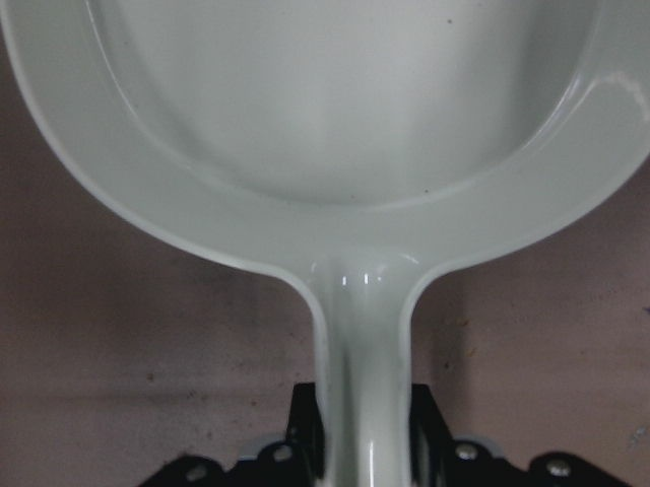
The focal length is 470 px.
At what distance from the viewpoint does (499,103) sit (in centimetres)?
19.3

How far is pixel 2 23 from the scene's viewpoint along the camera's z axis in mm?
148

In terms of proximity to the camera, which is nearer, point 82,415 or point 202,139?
point 202,139

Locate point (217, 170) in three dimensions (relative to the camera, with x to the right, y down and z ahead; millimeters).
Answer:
(-45, -30, 195)

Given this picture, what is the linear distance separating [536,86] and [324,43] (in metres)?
0.087

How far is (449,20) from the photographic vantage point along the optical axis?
18.9 cm

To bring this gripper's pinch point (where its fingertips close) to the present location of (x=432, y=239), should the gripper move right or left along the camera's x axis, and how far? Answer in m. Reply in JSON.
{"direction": "right", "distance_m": 0.023}

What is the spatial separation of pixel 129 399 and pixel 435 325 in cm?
14.3

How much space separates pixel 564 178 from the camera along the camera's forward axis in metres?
0.151

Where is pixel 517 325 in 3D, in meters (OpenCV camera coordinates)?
(0.085, 0.036, 0.210)

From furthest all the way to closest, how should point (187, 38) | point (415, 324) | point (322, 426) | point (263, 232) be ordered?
point (415, 324) > point (187, 38) > point (263, 232) > point (322, 426)

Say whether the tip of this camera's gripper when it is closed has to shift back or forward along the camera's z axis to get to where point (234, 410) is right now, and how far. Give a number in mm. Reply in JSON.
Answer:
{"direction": "forward", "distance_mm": 57}

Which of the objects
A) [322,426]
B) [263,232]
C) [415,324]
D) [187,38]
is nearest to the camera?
[322,426]

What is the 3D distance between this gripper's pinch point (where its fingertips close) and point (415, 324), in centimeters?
6.1

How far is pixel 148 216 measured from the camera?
14.3cm

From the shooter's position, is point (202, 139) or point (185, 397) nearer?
point (202, 139)

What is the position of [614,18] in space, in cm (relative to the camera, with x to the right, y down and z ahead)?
(10.8, -8.5, 17.6)

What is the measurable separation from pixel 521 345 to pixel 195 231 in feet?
0.496

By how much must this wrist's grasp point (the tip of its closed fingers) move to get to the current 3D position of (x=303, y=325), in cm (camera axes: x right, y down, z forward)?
(-2.2, -2.1, 5.0)

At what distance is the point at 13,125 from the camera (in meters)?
0.198

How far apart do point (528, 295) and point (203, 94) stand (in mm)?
162

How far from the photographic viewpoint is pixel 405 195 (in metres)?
0.198

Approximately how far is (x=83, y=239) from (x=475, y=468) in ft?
0.587

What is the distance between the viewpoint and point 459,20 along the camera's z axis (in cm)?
18.9

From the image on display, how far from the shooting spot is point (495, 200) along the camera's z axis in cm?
16.7

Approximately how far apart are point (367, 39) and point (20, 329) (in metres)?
0.197

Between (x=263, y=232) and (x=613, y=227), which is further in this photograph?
(x=613, y=227)
